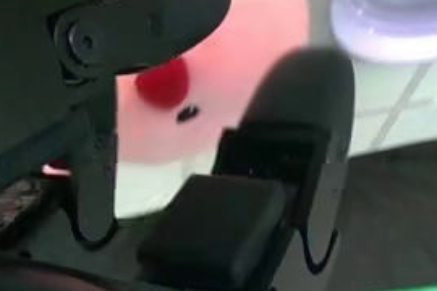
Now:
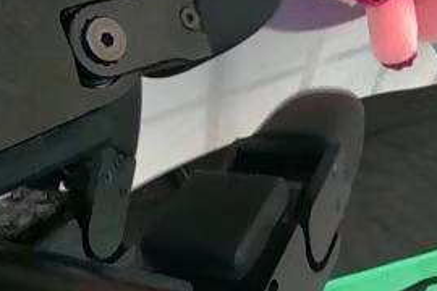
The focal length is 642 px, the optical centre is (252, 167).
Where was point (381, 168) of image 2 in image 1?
out of view
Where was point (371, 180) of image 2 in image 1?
[426, 203]
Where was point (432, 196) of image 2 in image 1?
out of view
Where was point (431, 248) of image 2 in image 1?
out of view
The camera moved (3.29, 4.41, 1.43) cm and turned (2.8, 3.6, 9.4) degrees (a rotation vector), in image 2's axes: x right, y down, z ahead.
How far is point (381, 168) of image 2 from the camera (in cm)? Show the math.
Match in image 1: out of view, so can't triangulate
Depth by eye ~ 99.4 cm
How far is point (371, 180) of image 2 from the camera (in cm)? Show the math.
Match in image 1: (426, 203)
Lens distortion: small
With the camera's turn undone = (426, 203) rotated by (-2.8, -3.6, -9.4) degrees = (390, 208)
Parallax in y = 208 - 180 = 28 px
Pixels from centre = 208 - 167 = 41 px
Depth = (focal length * move down - pixels from centre * move ahead) / parallax = (642 * 4.41 - 41 * 1.43) / 28 = (2831.22 - 58.63) / 28 = 2772.59 / 28 = 99.0 cm
